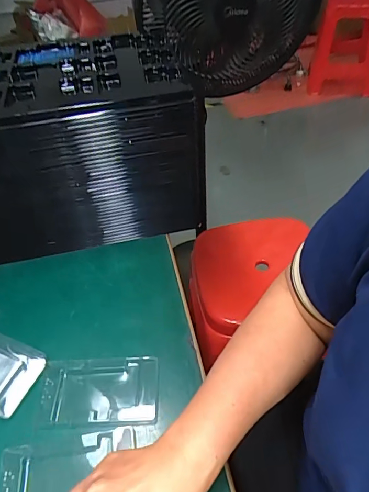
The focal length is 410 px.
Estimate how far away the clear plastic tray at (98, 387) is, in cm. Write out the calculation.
Edges: (41, 395), (158, 389)
Real size ≈ 12.7 cm
Apparent size = √((158 - 41)² + (395 - 389)²) = 117 px
Distance from the camera = focal length × real size / apparent size = 410 × 12.7 / 117 = 44.5 cm
